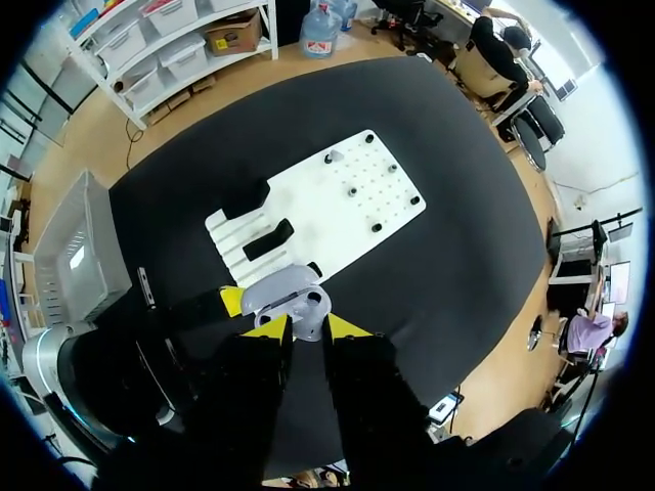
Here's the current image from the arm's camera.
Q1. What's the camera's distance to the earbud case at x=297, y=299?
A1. ~11.7 centimeters

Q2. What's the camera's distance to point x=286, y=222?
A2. ~24.8 centimeters

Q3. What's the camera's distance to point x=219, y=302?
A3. ~12.2 centimeters

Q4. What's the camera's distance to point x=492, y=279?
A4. ~30.5 centimeters

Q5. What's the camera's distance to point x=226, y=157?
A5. ~30.2 centimeters

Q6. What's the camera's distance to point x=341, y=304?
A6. ~28.1 centimeters

